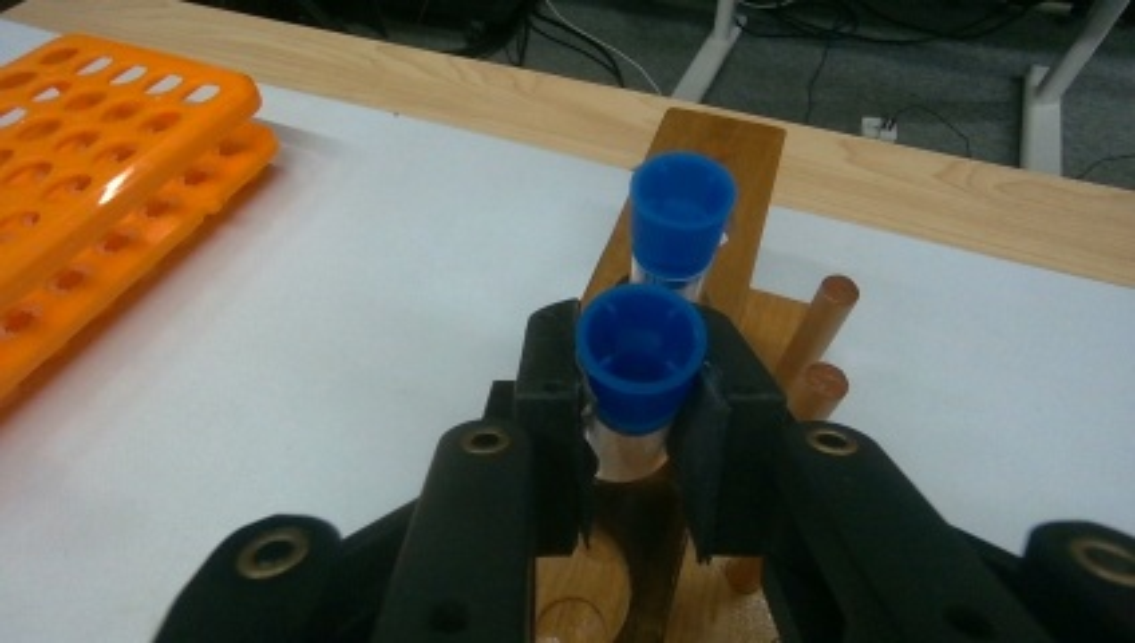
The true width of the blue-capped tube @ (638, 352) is 1.5 cm.
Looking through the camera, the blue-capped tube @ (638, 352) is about 8.6 cm away.
